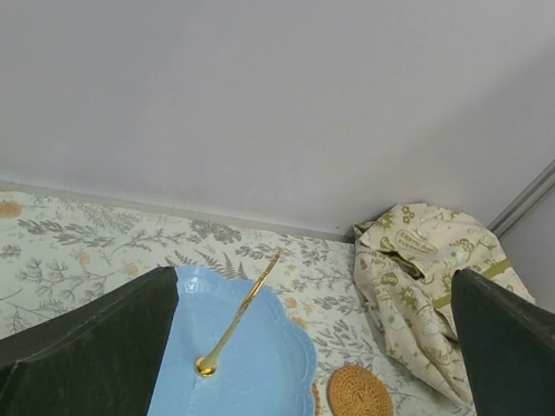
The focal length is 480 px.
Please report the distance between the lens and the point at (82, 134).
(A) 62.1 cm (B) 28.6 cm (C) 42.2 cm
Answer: A
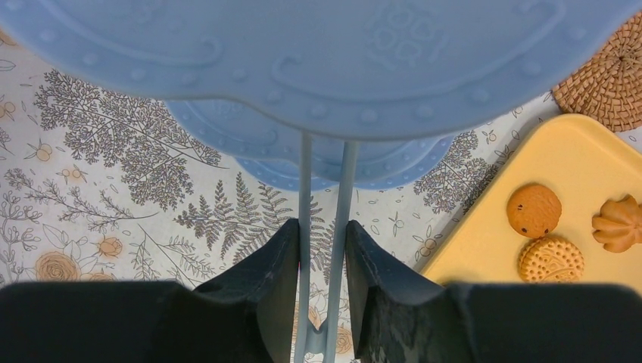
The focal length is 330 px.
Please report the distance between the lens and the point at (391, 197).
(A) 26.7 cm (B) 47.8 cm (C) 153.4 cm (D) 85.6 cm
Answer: A
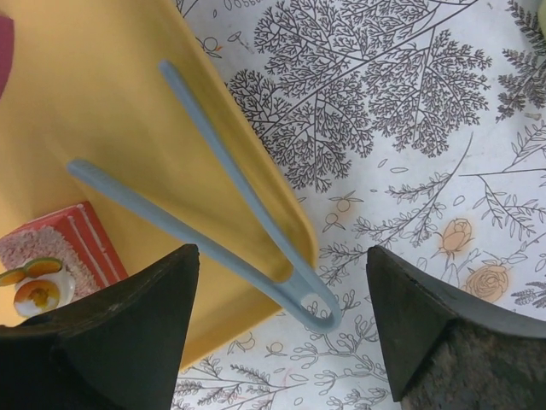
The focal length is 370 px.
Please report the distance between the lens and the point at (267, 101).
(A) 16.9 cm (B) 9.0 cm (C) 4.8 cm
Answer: A
